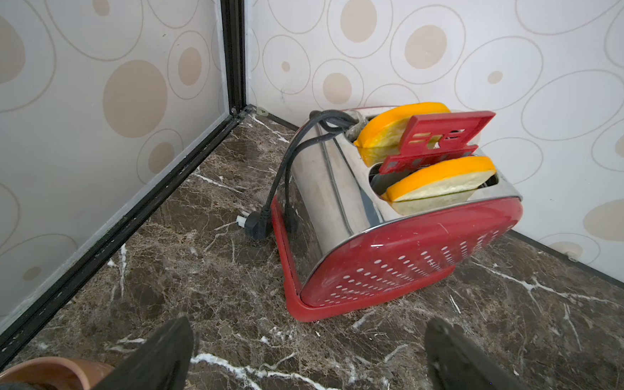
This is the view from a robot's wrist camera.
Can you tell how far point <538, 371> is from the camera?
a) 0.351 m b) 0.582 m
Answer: a) 0.351 m
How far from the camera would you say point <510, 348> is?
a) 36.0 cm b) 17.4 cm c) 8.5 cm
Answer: a) 36.0 cm
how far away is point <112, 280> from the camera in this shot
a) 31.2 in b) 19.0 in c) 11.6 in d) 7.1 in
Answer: c) 11.6 in
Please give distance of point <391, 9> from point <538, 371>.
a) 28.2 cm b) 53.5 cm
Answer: b) 53.5 cm
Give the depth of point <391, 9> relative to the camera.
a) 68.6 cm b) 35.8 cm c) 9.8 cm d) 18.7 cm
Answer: b) 35.8 cm
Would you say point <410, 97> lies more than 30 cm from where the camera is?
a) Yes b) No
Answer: a) Yes
